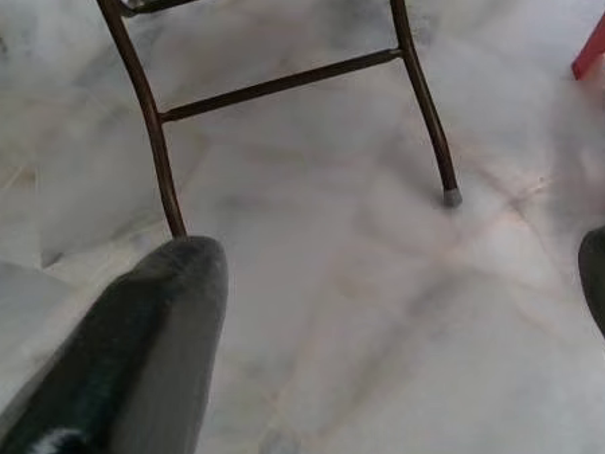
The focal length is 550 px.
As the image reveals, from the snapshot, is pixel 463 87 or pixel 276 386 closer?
pixel 276 386

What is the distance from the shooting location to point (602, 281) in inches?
3.60

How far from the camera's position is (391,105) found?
0.848 m

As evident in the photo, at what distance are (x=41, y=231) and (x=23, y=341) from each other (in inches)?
6.69

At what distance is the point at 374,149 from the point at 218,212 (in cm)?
25.6

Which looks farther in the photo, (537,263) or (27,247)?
(27,247)

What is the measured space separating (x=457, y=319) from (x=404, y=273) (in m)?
0.095

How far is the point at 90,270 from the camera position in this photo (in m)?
0.851

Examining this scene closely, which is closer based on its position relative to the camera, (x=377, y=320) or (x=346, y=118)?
(x=377, y=320)

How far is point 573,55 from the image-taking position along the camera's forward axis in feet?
2.697

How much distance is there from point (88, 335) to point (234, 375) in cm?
70.0

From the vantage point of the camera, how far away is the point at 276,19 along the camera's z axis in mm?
930

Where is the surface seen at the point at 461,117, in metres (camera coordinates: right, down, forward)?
(0.244, -0.169, 0.821)

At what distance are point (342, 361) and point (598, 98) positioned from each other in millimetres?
549

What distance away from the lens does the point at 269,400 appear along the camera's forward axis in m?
0.713

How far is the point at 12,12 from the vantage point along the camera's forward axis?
41.31 inches

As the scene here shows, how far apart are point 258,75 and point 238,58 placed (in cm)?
5.0

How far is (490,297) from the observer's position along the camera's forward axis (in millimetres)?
711

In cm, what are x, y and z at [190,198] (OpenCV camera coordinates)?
(-17.3, -4.5, 85.7)

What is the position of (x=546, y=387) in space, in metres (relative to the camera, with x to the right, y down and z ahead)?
(0.301, 0.198, 0.654)

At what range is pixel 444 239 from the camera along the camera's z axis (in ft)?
2.485
